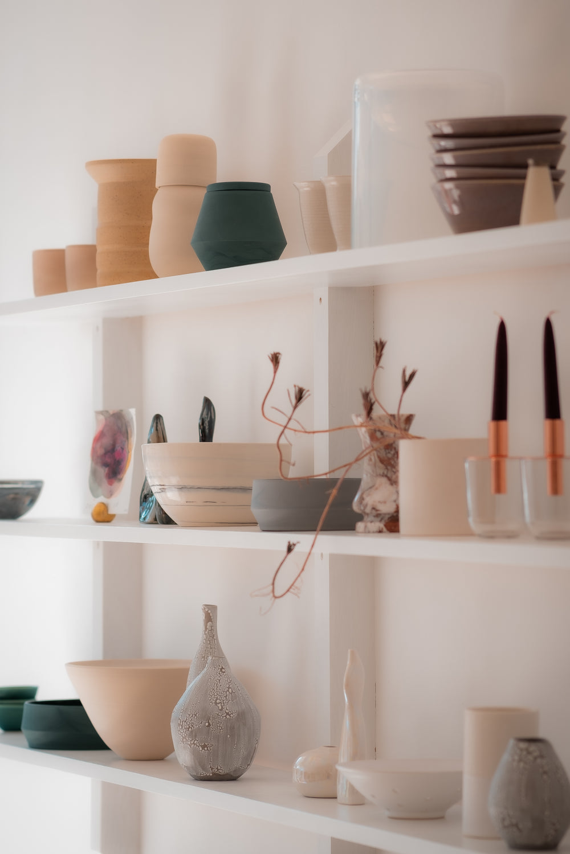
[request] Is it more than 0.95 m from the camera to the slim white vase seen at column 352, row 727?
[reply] Yes.
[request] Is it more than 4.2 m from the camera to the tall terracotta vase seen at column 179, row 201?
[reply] No.
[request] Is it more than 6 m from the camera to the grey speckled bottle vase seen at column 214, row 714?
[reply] No.
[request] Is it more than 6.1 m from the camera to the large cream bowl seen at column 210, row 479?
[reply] No.
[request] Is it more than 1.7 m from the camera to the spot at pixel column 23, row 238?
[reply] Yes.
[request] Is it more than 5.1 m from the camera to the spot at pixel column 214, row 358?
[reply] No.
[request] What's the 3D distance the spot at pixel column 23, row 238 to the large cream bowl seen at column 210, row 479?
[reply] 0.93 m.
